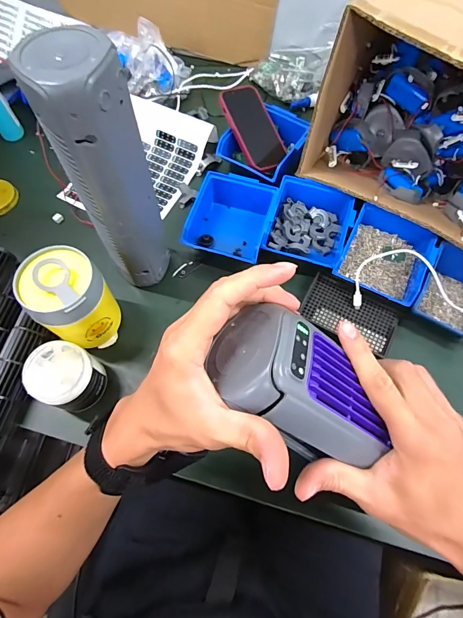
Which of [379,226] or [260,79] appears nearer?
[379,226]

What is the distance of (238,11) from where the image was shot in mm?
722

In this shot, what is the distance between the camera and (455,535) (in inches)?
9.05

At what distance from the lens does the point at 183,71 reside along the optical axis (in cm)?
70.7

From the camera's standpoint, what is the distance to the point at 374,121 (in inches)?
22.32

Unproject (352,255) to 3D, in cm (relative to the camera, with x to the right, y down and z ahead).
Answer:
(18.6, -8.3, 53.7)

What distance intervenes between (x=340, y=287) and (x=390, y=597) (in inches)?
21.91

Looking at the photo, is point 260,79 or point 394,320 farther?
point 260,79

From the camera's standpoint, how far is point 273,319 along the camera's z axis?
0.23 meters

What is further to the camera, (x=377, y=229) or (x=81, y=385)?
(x=377, y=229)

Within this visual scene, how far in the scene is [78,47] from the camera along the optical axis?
27.6cm

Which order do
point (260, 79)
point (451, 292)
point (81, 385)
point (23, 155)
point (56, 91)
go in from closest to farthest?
point (56, 91) → point (81, 385) → point (451, 292) → point (23, 155) → point (260, 79)

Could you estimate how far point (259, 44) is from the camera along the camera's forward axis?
2.412 ft

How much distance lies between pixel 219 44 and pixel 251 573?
3.240 feet

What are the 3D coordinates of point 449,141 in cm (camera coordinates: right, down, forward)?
(33.4, -25.7, 53.3)

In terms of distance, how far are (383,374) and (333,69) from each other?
39.0cm

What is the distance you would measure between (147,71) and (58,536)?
2.396 feet

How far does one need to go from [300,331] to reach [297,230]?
0.37 meters

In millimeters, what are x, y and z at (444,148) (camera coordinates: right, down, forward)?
(334, -251, 544)

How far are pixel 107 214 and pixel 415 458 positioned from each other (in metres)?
0.36

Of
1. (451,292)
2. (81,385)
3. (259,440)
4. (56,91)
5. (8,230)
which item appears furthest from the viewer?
(8,230)

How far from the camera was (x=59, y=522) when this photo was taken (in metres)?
0.28

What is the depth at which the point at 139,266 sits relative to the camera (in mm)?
482
